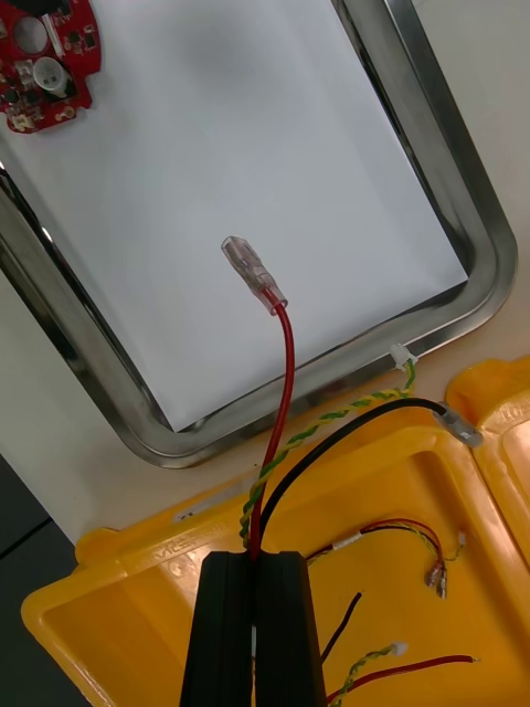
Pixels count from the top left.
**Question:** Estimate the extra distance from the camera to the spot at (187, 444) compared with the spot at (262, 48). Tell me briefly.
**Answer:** Something like 5.4 centimetres.

